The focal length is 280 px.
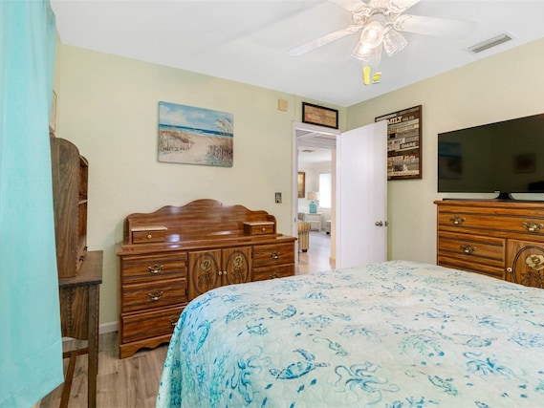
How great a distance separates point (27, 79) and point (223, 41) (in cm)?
181

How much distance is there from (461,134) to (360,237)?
1.53m

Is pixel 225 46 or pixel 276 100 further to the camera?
pixel 276 100

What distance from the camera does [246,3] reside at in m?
1.87

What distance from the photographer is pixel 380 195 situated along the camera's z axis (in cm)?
324

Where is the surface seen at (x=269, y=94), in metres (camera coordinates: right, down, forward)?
(-0.03, -1.30, 3.34)

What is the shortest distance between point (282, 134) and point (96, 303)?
262cm

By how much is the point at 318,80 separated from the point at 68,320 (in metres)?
2.99

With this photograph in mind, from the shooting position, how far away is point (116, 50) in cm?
249

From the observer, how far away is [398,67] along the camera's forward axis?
2.77 metres

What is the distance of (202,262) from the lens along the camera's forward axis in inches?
95.3

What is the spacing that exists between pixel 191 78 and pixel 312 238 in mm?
6302

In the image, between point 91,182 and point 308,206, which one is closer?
point 91,182

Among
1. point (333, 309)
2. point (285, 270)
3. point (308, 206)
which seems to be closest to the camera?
point (333, 309)

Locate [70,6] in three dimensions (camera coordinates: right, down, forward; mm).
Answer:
(-1355, -1330, 1904)

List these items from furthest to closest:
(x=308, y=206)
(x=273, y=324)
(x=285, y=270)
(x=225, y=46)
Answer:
(x=308, y=206), (x=285, y=270), (x=225, y=46), (x=273, y=324)

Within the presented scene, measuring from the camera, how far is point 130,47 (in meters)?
2.43

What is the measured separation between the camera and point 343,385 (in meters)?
0.64

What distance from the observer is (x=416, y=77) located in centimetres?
300

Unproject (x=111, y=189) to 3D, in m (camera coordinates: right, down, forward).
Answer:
(-1.44, -0.13, 2.54)

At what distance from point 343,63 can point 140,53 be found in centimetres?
188

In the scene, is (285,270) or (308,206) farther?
(308,206)

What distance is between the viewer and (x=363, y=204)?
344cm
